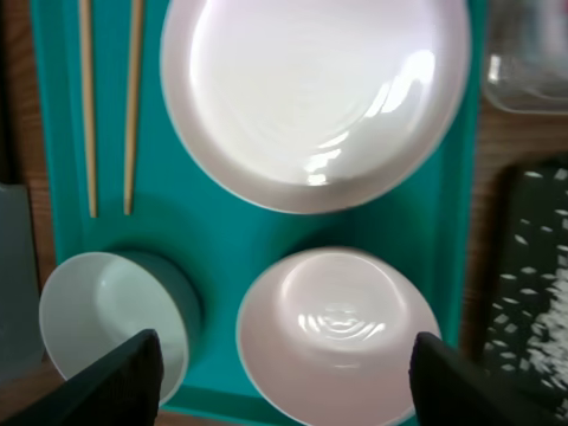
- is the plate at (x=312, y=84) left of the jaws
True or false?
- False.
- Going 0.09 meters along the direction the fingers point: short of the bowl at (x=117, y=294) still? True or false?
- True.
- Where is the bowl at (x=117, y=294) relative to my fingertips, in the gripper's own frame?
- 0.137 meters to the left, 0.120 meters down, 0.183 meters forward.
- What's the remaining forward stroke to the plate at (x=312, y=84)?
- About 0.188 meters.
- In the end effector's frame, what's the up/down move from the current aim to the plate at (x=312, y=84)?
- 0.043 meters up.
